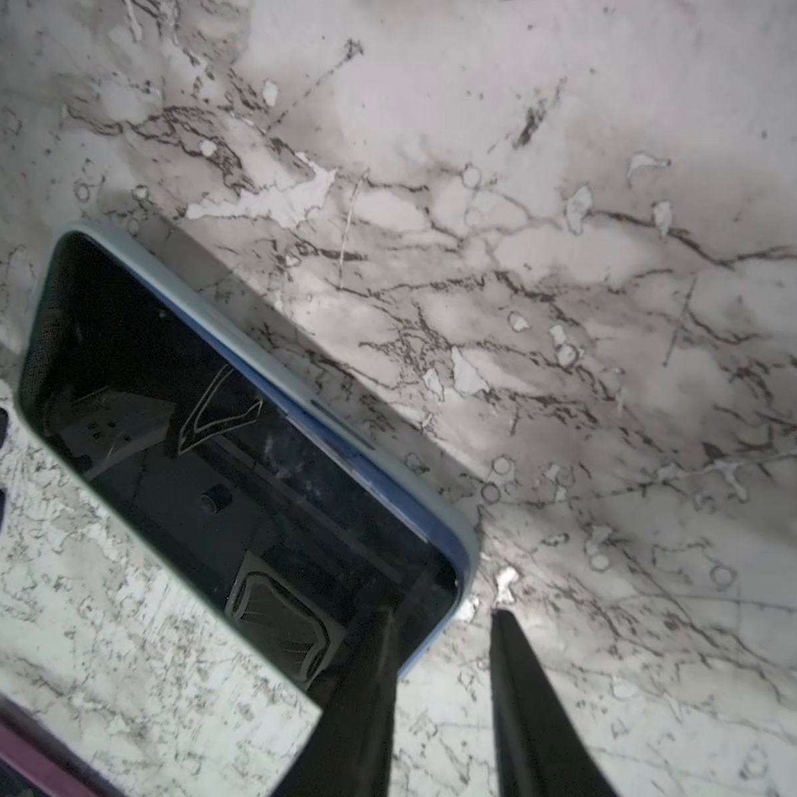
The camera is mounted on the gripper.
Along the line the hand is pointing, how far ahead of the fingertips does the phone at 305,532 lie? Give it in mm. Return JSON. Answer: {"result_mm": 38}
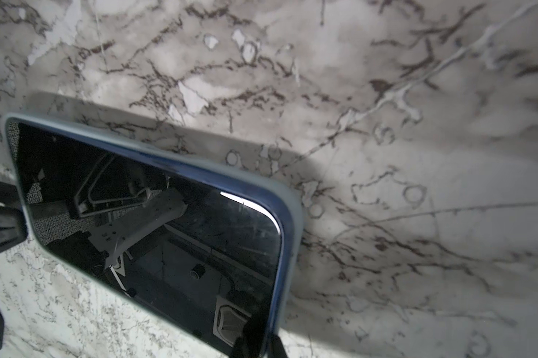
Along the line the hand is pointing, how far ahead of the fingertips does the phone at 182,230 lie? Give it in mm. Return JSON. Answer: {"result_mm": 26}
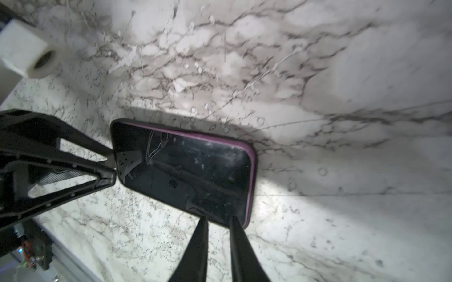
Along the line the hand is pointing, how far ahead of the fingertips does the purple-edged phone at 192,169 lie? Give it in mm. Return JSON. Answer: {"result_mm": 48}
